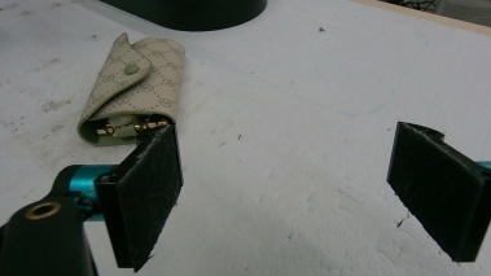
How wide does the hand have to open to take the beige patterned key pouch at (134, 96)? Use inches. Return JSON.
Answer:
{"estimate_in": 2.2}
